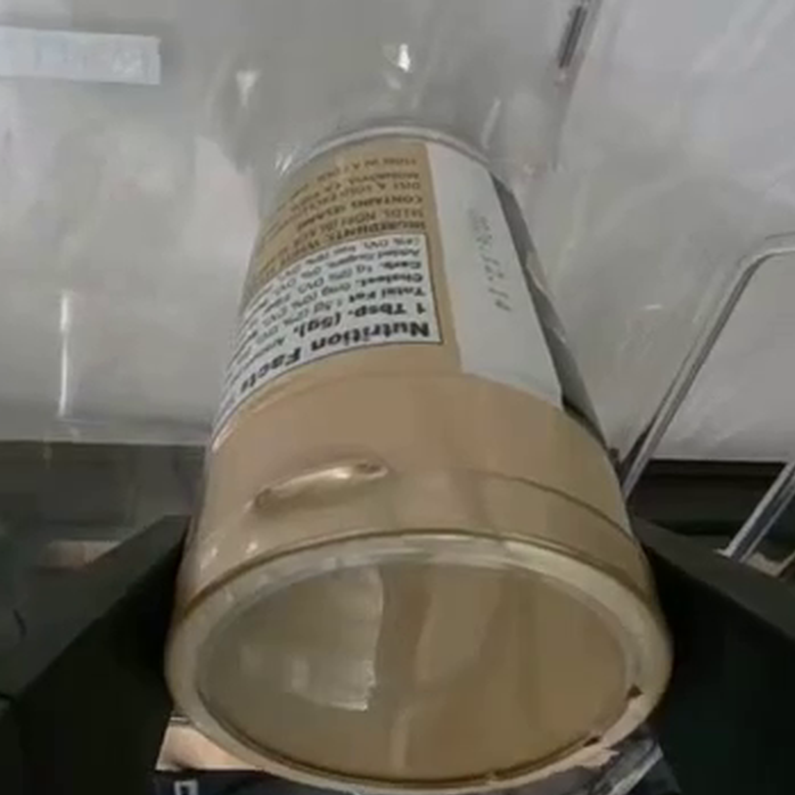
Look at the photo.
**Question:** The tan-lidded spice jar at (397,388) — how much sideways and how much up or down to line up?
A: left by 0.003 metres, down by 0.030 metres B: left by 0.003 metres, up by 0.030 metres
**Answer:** B

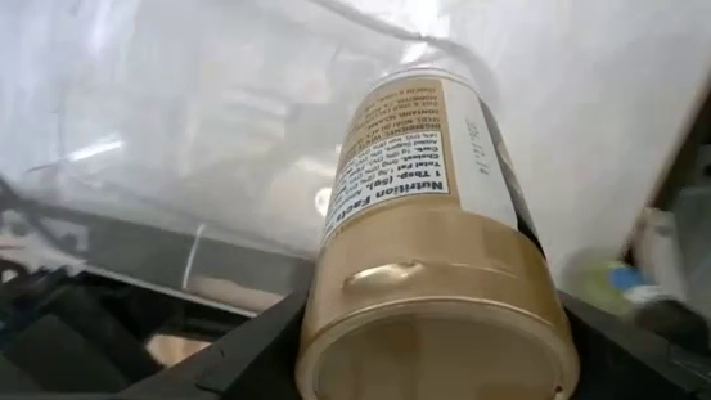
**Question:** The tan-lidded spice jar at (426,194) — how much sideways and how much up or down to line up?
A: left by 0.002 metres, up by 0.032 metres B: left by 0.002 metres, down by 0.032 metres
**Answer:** A

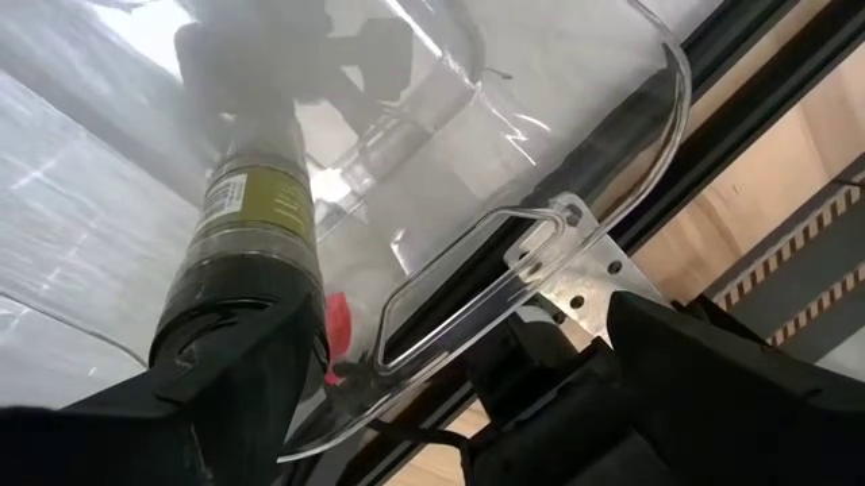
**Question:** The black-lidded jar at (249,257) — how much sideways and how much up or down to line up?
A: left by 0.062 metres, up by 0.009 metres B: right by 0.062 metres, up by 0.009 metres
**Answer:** A

